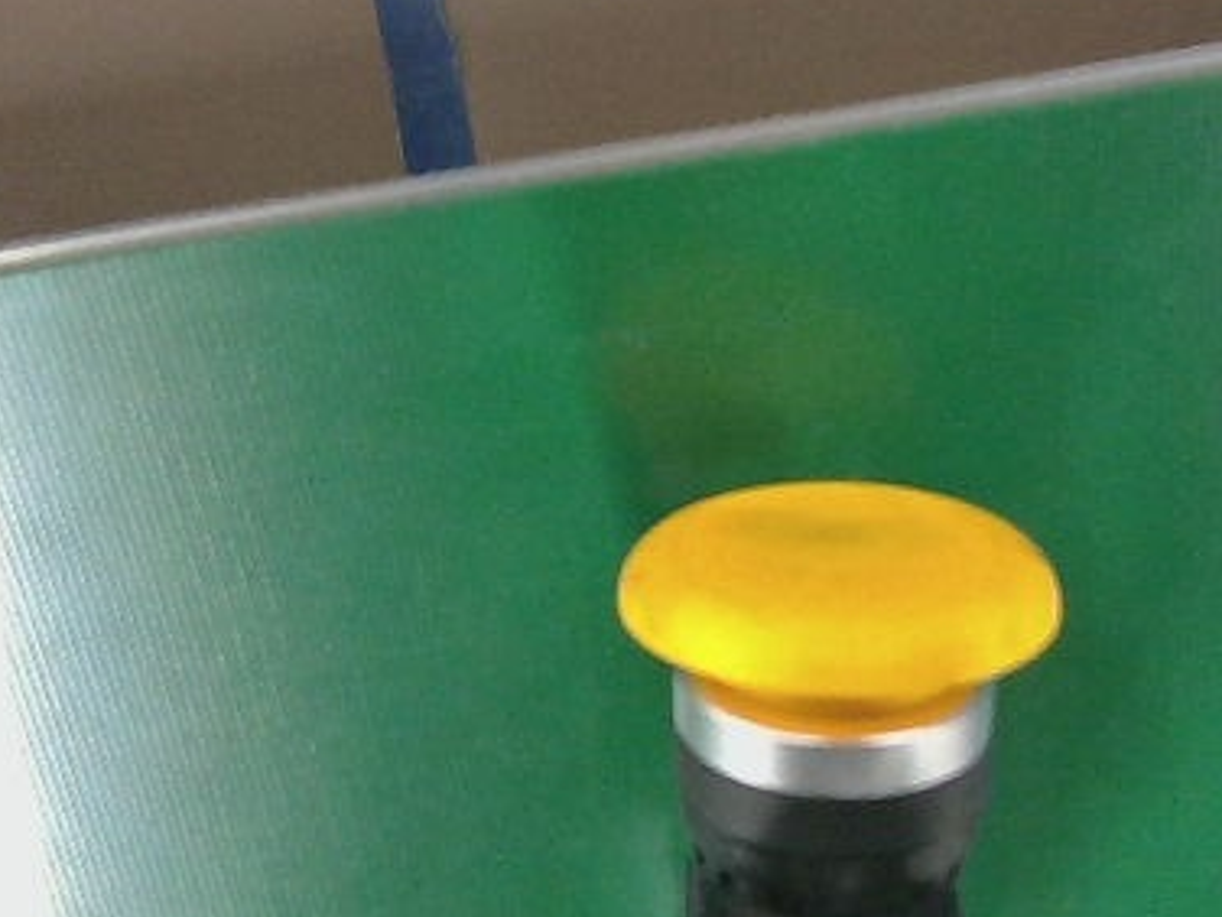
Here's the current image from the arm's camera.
Q1. Please estimate the real-world length of the yellow button @ (840,609), taking its longest visible dimension. Give it in inches. Tell me briefly.
A1. At full length, the yellow button @ (840,609) measures close to 1.6 inches.

Q2. Work out how far the yellow button @ (840,609) is from the camera's viewpoint. Give it in inches. Tell me briefly.
A2. Looking through the camera, the yellow button @ (840,609) is about 5.5 inches away.

